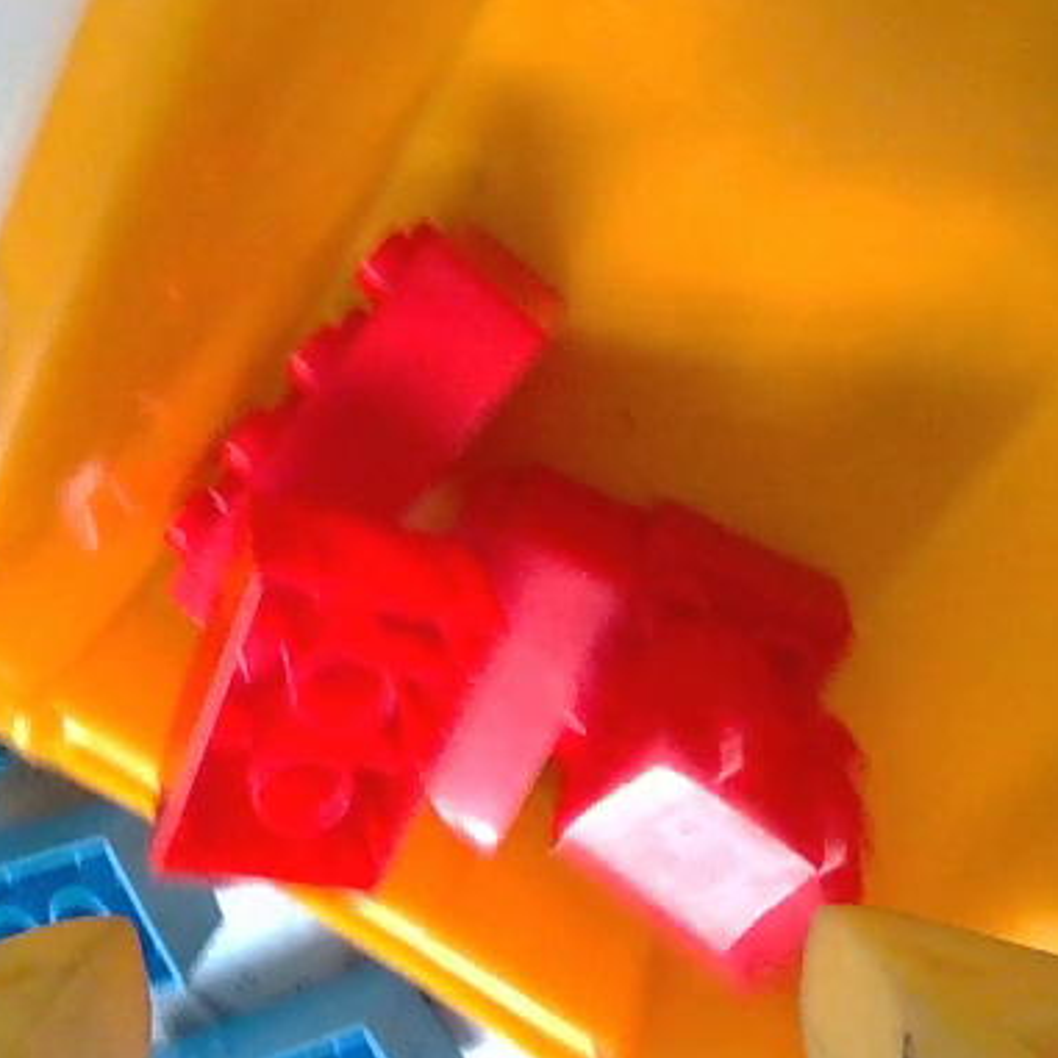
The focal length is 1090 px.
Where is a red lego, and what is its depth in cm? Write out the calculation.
Position in the image: (401, 384)
Opposite edges: (292, 389), (422, 492)
Apparent size = √((422 − 292)² + (492 − 389)²) = 166 px
True size ≈ 2.2 cm
Distance = focal length × true size / apparent size = 1090 × 2.2 / 166 = 14.4 cm
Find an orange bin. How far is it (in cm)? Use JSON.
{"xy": [926, 195], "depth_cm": 14.8}
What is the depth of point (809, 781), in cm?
12.1
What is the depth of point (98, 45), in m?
0.091
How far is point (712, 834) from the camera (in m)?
0.120
